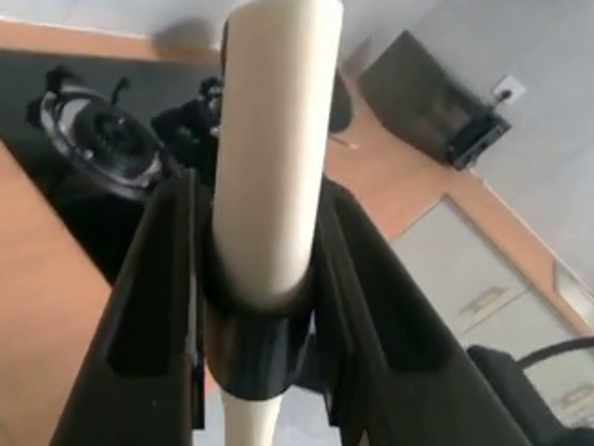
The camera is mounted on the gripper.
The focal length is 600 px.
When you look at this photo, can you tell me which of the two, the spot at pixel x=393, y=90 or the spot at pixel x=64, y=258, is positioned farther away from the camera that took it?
the spot at pixel x=393, y=90
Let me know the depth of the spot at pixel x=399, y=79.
about 1.73 meters
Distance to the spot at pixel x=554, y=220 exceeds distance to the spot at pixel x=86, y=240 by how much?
about 1.24 meters
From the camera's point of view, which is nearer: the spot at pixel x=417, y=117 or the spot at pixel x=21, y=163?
the spot at pixel x=21, y=163
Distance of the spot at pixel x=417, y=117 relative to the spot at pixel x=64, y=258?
about 1.25 meters
